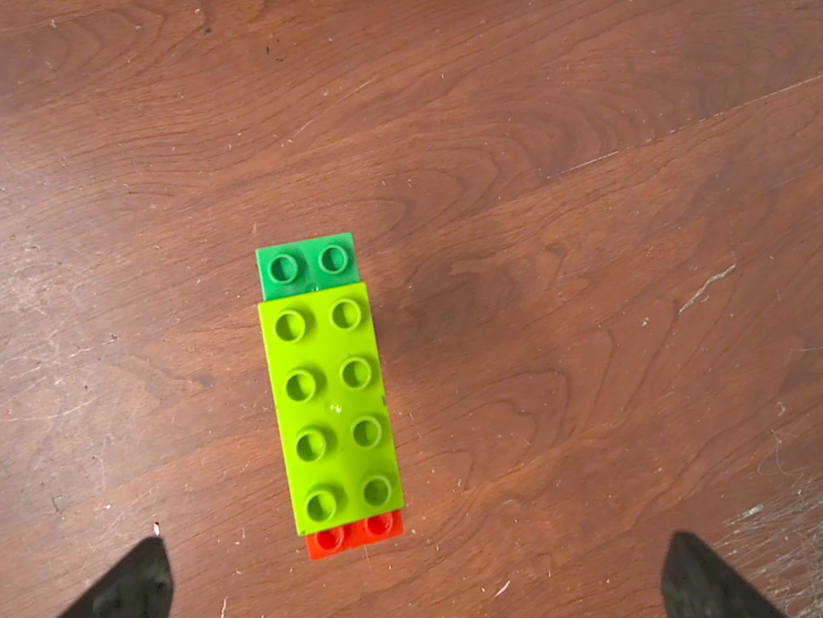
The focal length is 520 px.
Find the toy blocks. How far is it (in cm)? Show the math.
Pixel: (338, 408)
Opposite edges: (274, 406), (383, 387)
Span in pixels = √((383 - 274)² + (406 - 387)²) = 111 px
Real span ≈ 3.1 cm
Depth = focal length × real span / span in pixels = 520 × 3.1 / 111 = 14.5 cm
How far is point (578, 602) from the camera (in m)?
0.33
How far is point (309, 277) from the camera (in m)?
0.17
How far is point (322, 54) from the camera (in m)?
0.30
